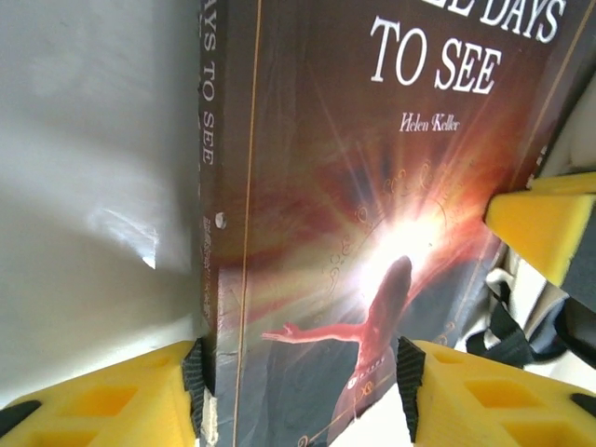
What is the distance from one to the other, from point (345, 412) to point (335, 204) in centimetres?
10.4

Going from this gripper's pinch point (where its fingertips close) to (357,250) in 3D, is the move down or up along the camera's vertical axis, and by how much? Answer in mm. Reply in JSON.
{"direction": "up", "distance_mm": 27}

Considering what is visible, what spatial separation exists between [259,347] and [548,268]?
0.11 metres

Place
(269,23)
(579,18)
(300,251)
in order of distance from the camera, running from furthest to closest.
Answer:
1. (579,18)
2. (300,251)
3. (269,23)

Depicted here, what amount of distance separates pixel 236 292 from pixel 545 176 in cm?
16.2

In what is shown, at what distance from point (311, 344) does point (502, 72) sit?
0.11 metres

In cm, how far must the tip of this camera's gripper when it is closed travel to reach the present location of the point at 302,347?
1.8

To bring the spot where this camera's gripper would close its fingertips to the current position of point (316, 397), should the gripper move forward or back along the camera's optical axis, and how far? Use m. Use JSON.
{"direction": "forward", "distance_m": 0.037}

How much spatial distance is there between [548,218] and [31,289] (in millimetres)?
157

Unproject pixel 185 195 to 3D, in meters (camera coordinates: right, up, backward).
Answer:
(-0.027, 0.007, -0.087)

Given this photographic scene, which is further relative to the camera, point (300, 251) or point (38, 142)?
point (300, 251)

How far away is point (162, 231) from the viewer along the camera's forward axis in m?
0.09

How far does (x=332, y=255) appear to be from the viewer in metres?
0.10

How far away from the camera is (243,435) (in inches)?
4.33

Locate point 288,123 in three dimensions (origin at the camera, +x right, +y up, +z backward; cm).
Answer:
(-0.2, 2.0, -7.5)

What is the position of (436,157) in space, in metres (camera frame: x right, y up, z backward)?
(0.044, 0.021, -0.116)

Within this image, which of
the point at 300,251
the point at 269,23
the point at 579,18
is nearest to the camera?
the point at 269,23

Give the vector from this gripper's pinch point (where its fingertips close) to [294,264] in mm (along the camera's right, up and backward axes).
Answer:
(-3, 24, 0)

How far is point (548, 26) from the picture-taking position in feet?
0.40

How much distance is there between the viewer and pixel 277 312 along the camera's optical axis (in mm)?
97

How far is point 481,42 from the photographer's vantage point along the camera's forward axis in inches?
4.14

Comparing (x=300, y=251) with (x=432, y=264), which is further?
(x=432, y=264)

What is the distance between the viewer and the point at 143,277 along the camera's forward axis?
0.294 feet

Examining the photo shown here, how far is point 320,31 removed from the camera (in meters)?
0.07

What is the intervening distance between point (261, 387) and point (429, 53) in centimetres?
10.2

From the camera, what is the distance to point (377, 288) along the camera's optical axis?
0.13 meters

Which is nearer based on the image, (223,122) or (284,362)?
(223,122)
